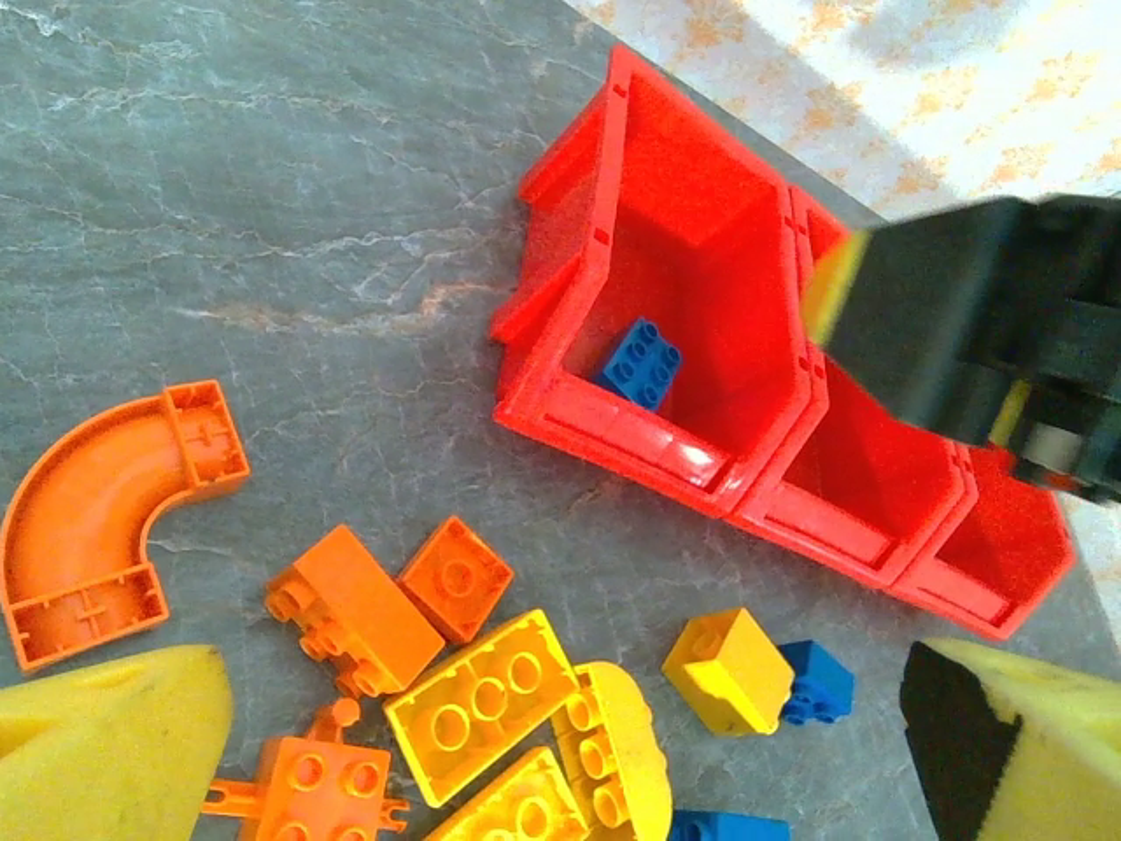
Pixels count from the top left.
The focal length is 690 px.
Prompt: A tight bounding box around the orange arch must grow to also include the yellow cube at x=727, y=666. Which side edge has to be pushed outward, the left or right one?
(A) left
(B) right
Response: (B) right

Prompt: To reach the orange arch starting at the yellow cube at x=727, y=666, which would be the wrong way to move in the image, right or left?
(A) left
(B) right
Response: (B) right

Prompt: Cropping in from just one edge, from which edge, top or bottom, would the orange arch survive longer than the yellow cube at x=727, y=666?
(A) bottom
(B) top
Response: (A) bottom

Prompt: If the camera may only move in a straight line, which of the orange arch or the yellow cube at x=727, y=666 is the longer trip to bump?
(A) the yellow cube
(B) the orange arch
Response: (A) the yellow cube

